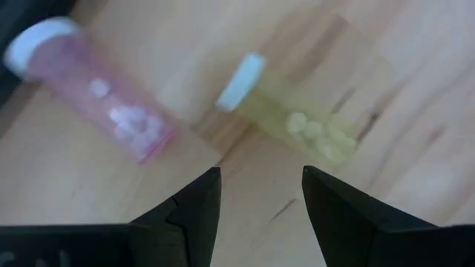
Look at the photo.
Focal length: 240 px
Trading the positions of the white cap seen at (56,26) and the white-capped yellow bottle seen at (257,93), which of them, the white cap seen at (56,26) or the white-capped yellow bottle seen at (257,93), moves to the left? Format: JSON
=> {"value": "the white-capped yellow bottle"}
To bring the white-capped yellow bottle seen at (257,93) horizontally closer to the white cap seen at (56,26), is moving it leftward in the image the wrong way? Format: JSON
=> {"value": "no"}
Would the pink bottle seen at (50,55) be cut away before the middle if you cropped the photo bit by bit from its right side? Format: JSON
=> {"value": "no"}
